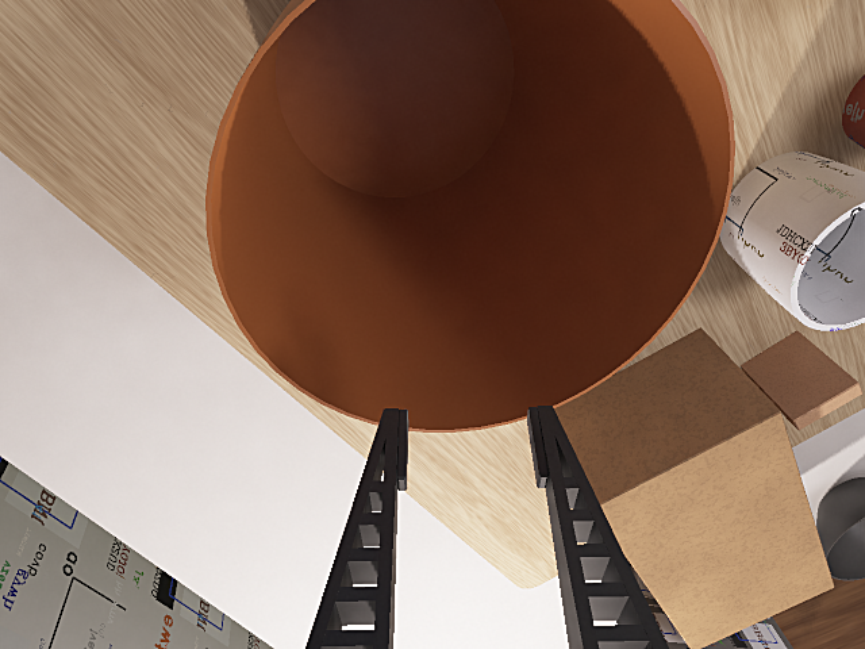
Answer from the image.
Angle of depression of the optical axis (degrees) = 55 degrees
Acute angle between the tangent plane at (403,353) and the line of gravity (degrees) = 3 degrees
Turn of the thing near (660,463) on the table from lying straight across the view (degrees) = 60 degrees
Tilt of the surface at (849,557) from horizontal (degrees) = 62 degrees
